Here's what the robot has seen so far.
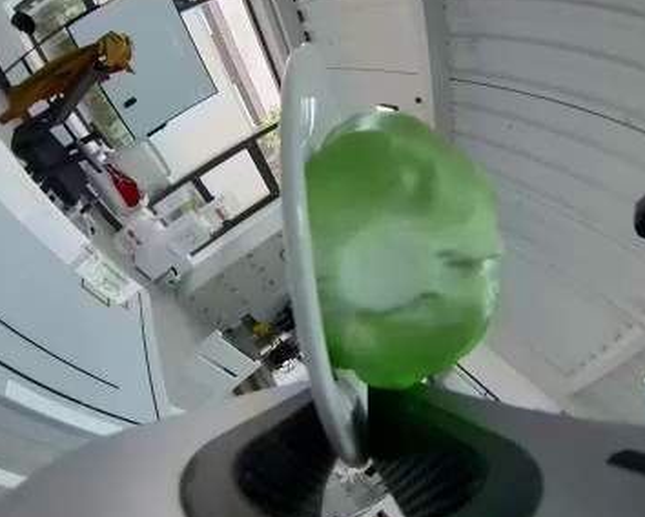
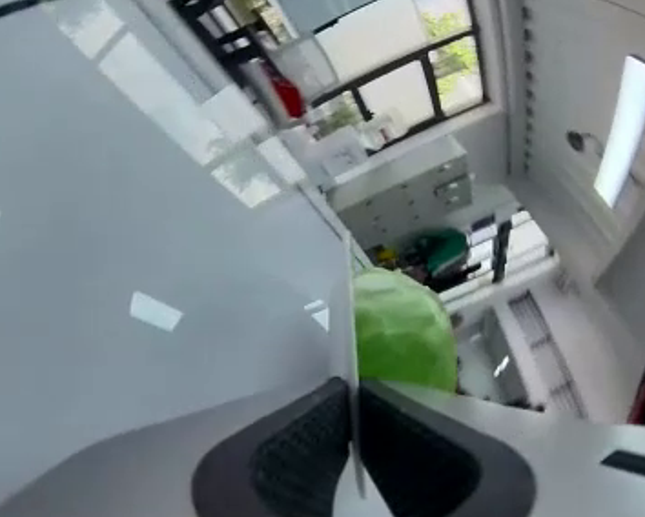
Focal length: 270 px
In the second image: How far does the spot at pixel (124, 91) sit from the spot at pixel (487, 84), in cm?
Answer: 377 centimetres
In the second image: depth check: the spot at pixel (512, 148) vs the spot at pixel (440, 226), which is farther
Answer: the spot at pixel (440, 226)
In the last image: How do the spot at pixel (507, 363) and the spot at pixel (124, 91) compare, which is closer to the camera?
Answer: the spot at pixel (124, 91)
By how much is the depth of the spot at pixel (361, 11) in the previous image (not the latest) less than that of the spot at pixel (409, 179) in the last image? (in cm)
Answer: 105 centimetres
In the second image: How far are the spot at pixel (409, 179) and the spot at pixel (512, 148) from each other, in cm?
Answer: 169 centimetres
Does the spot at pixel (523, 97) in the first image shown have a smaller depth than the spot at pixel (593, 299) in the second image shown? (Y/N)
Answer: Y
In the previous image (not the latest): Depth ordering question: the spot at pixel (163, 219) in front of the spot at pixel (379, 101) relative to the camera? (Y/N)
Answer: N
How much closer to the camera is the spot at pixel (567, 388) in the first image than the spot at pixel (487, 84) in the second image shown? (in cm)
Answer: 35 centimetres
